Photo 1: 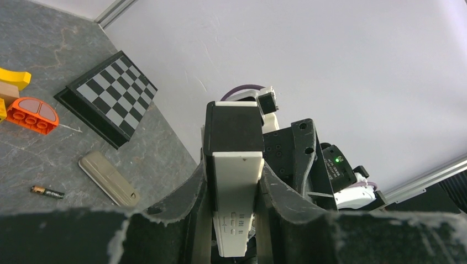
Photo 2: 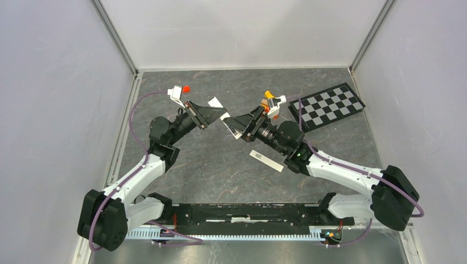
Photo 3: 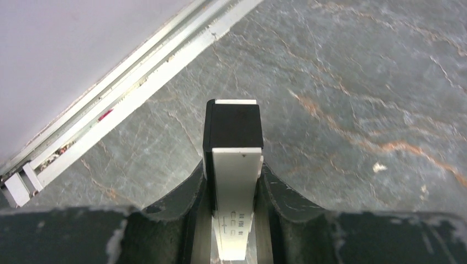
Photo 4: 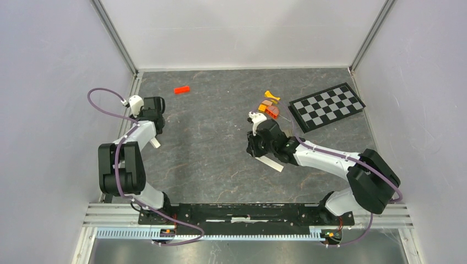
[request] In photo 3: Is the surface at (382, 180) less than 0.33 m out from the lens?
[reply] yes
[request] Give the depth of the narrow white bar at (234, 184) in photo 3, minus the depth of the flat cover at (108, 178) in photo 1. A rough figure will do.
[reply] -0.34 m
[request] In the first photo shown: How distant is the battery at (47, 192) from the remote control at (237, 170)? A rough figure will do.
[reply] ~0.38 m
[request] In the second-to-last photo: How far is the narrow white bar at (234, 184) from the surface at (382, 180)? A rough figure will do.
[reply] ~0.16 m
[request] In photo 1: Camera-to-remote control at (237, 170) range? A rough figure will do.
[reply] ~0.09 m
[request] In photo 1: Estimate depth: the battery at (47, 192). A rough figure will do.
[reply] ~0.35 m
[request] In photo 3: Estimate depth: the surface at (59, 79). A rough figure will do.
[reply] ~0.26 m
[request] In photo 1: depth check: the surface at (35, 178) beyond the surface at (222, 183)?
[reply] yes
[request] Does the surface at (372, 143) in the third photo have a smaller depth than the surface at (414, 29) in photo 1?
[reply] yes
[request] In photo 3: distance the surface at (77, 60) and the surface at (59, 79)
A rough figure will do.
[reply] ~0.03 m
